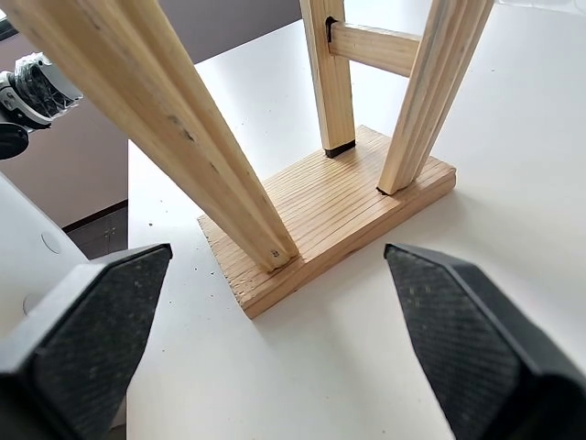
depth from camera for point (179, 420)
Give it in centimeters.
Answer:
20.0
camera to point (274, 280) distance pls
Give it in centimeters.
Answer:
22.9
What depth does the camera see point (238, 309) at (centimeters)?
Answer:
24.8
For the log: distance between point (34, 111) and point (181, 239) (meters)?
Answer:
0.241
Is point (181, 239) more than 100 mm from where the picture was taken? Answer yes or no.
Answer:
Yes.
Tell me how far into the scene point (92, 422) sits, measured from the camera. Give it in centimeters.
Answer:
6.1
